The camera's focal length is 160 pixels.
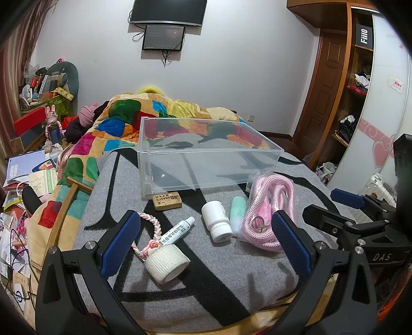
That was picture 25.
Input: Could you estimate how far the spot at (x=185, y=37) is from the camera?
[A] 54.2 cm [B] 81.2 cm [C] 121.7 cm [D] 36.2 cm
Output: C
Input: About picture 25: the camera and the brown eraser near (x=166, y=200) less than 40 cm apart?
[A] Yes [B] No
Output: A
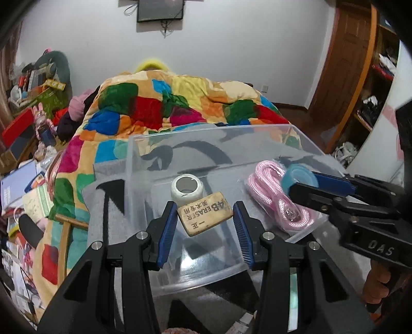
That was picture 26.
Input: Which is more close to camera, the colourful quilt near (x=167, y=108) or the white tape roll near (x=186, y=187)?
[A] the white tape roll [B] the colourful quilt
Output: A
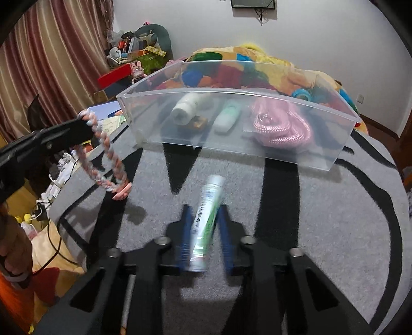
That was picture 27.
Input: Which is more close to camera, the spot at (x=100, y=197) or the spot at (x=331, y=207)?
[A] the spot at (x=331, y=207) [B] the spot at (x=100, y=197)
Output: A
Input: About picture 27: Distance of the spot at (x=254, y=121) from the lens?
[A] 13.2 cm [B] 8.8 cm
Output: A
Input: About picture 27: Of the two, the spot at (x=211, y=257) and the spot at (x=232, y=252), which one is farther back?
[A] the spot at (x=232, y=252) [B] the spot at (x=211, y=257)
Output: B
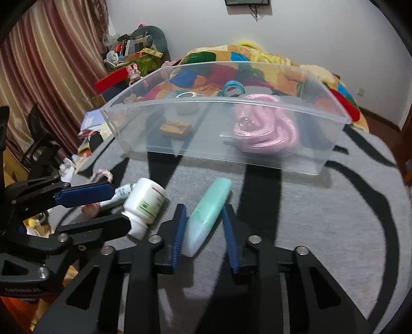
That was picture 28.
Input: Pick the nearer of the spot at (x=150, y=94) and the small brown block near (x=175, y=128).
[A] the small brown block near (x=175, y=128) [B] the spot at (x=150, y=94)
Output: A
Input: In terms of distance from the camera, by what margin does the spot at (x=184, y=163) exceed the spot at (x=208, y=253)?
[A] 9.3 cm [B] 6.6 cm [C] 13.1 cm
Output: B
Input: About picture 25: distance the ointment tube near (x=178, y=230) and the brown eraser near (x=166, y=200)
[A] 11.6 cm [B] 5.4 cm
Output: B
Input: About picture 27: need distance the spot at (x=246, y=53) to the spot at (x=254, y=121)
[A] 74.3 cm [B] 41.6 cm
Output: A
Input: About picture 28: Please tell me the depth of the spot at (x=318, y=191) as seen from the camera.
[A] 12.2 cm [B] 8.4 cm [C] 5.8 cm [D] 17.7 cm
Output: A
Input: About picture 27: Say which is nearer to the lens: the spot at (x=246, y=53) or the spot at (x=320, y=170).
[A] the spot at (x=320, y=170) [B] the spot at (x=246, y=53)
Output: A
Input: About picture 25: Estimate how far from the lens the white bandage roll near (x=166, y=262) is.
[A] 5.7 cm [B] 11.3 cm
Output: B
